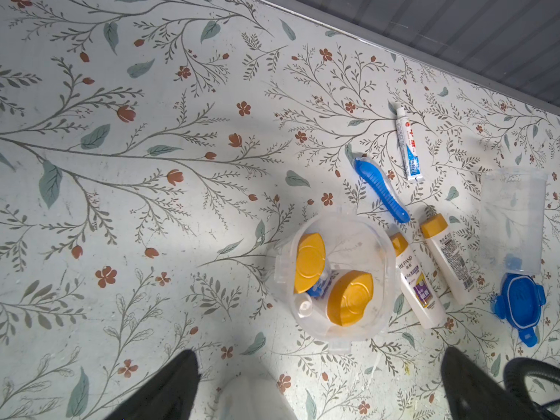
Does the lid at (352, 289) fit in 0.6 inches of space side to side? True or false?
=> False.
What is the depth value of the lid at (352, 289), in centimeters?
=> Approximately 17.6 centimeters.
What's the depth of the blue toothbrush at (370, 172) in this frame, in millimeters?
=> Approximately 325 millimeters.
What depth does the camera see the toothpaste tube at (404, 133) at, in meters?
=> 0.357 meters.
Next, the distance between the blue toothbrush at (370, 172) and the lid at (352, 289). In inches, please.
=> Close to 7.3 inches.
